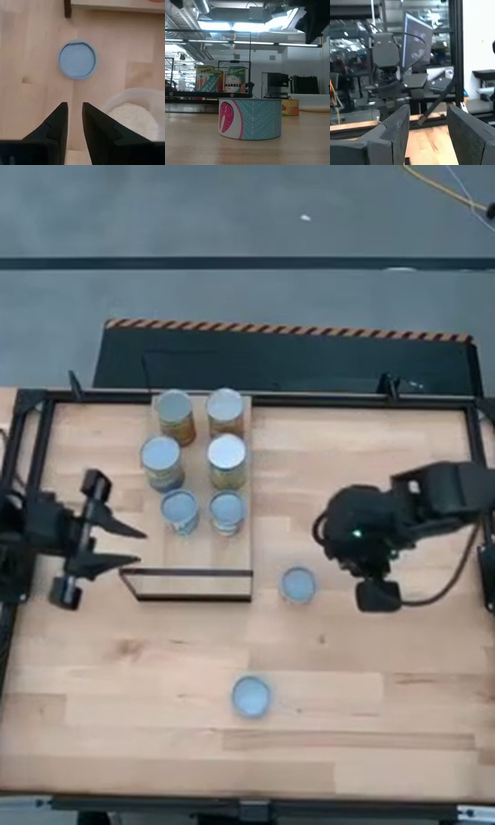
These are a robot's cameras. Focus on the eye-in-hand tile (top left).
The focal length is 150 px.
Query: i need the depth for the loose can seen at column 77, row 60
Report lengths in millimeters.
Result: I'd estimate 245 millimeters.
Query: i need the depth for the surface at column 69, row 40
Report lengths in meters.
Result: 0.272 meters from the camera.
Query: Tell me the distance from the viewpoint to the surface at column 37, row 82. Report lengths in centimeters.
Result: 26.5 centimeters.
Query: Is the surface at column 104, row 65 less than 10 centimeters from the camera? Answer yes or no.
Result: no
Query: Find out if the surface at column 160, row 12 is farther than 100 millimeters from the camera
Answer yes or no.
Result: yes
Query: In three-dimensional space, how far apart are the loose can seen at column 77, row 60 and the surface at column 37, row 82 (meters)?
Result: The distance is about 0.084 meters.
